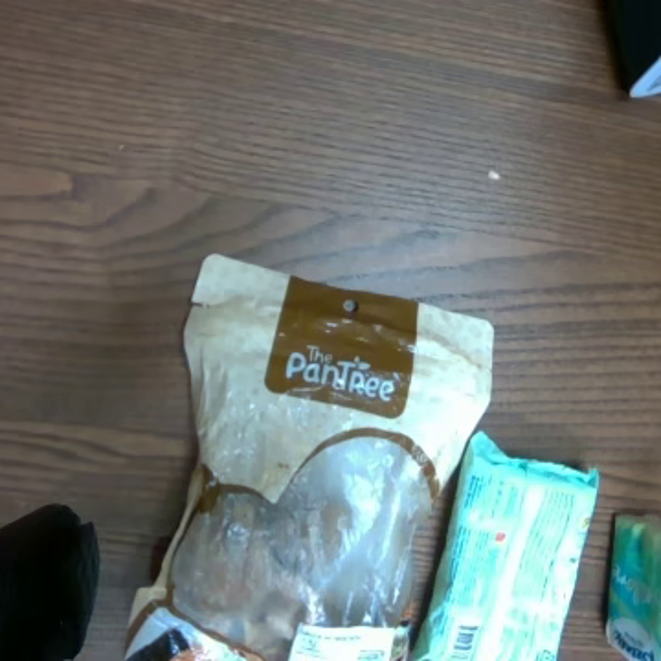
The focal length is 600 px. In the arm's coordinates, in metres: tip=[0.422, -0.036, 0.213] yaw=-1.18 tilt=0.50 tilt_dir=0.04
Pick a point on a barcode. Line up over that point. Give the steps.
Barcode: pixel (467, 632)
Where the gripper would land: (296, 407)
Offset right in the picture ≈ 0.088 m
Offset up in the picture ≈ -0.117 m
Picture right, in the arm's axes = (cos(yaw), sin(yaw)) = (cos(-1.18), sin(-1.18)) = (0.381, -0.925)
Picture up, in the arm's axes = (-sin(yaw), cos(yaw)) = (0.925, 0.381)
Move = offset right * picture right + offset up * picture up = 0.088 * (0.381, -0.925) + (-0.117) * (0.925, 0.381) = (-0.075, -0.126) m
New position = tip + move = (0.422, -0.036) + (-0.075, -0.126) = (0.347, -0.162) m
Distance to move = sqrt((-0.075)^2 + (-0.126)^2) = 0.147 m
Already lined up (within 0.02 m)? 0.147 >= 0.02, so no
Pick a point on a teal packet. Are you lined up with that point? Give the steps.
Teal packet: pixel (524, 507)
Where the gripper would land: (296, 407)
Offset right in the picture ≈ 0.116 m
Offset up in the picture ≈ -0.053 m
Picture right, in the arm's axes = (cos(yaw), sin(yaw)) = (cos(-1.18), sin(-1.18)) = (0.381, -0.925)
Picture up, in the arm's axes = (-sin(yaw), cos(yaw)) = (0.925, 0.381)
Move = offset right * picture right + offset up * picture up = 0.116 * (0.381, -0.925) + (-0.053) * (0.925, 0.381) = (-0.005, -0.127) m
New position = tip + move = (0.422, -0.036) + (-0.005, -0.127) = (0.417, -0.163) m
Distance to move = sqrt((-0.005)^2 + (-0.127)^2) = 0.127 m
Lined up (within 0.02 m)? 0.127 >= 0.02, so no
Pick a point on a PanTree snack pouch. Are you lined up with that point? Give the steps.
PanTree snack pouch: pixel (344, 375)
Where the gripper would land: (296, 407)
Offset right in the picture ≈ 0.022 m
Offset up in the picture ≈ 0.015 m
Picture right, in the arm's axes = (cos(yaw), sin(yaw)) = (cos(-1.18), sin(-1.18)) = (0.381, -0.925)
Picture up, in the arm's axes = (-sin(yaw), cos(yaw)) = (0.925, 0.381)
Move = offset right * picture right + offset up * picture up = 0.022 * (0.381, -0.925) + 0.015 * (0.925, 0.381) = (0.022, -0.015) m
New position = tip + move = (0.422, -0.036) + (0.022, -0.015) = (0.444, -0.051) m
Distance to move = sqrt(0.022^2 + (-0.015)^2) = 0.027 m
Lined up (within 0.02 m)? 0.027 >= 0.02, so no
